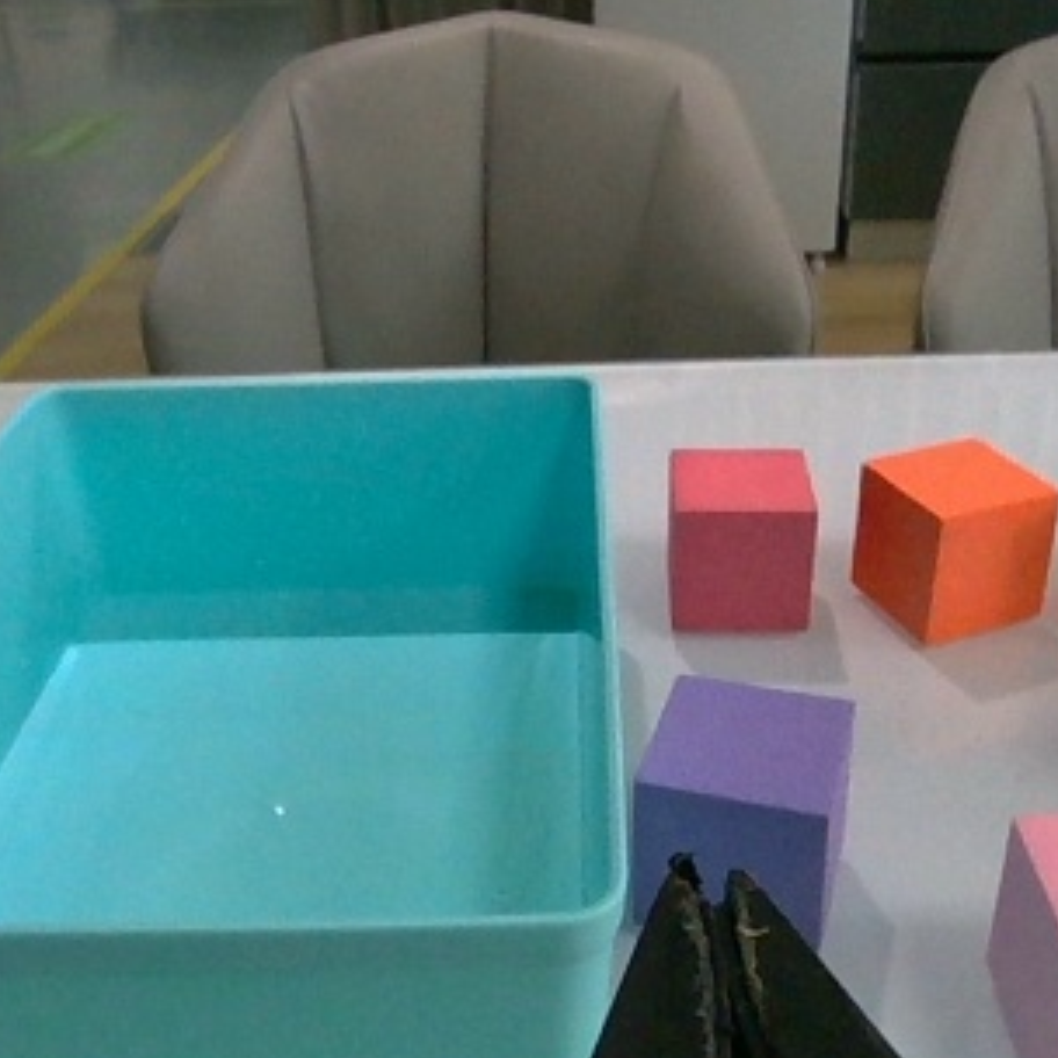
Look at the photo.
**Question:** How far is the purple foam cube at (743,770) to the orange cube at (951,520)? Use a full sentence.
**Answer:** From the purple foam cube at (743,770) to the orange cube at (951,520) it is 188 mm.

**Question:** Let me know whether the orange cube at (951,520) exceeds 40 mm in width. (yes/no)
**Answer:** Yes

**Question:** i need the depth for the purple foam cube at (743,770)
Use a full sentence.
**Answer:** From the viewpoint of this photo, the purple foam cube at (743,770) is 410 mm away.

